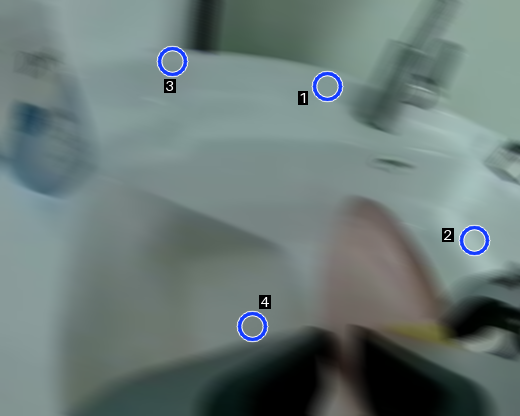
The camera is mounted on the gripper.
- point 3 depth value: 20.8 cm
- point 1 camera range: 24.3 cm
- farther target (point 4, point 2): Point 2
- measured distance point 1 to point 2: 41.5 cm
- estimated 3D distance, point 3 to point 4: 28.2 cm
